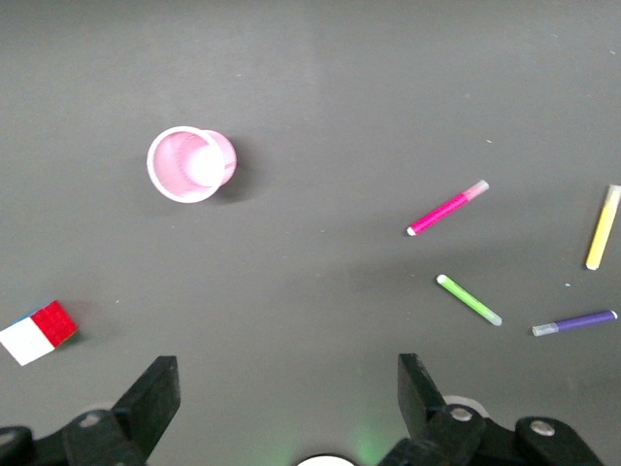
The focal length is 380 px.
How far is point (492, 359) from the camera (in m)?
0.638
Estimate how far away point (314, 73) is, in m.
0.512
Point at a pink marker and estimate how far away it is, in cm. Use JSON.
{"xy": [481, 186], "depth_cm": 55.5}
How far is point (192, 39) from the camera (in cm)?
49.8
